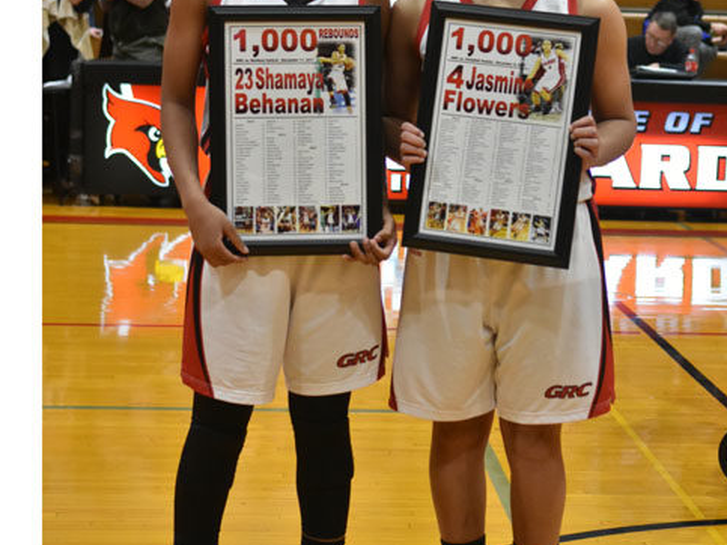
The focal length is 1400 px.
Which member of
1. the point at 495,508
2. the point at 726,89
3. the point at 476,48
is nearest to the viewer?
the point at 476,48

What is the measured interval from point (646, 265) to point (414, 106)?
5.45 m

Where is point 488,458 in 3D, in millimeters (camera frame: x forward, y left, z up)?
(5039, -449, -668)

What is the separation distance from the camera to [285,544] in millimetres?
4218

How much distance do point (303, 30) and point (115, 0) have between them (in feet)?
23.8

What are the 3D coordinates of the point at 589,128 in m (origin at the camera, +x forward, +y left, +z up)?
(3.04, -0.49, 0.31)

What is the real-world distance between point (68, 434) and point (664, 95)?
18.7 feet

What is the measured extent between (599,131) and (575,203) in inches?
7.6

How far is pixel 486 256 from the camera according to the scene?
307 cm

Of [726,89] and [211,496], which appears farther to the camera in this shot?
[726,89]

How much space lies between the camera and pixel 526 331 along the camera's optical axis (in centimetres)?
318

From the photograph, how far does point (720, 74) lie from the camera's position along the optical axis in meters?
12.3

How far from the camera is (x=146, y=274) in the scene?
7843mm

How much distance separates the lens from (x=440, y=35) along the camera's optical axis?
9.95 ft

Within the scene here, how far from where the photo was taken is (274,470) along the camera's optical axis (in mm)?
4857

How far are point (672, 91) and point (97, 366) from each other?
5039mm

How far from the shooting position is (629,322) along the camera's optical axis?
708 centimetres

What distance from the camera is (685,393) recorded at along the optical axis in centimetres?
591

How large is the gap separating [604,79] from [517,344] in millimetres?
634

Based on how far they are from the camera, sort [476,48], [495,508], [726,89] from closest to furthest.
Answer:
[476,48] → [495,508] → [726,89]

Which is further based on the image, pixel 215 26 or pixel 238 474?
pixel 238 474

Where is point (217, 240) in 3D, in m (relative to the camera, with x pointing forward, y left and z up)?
(3.12, 0.32, 0.07)

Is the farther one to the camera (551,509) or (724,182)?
(724,182)
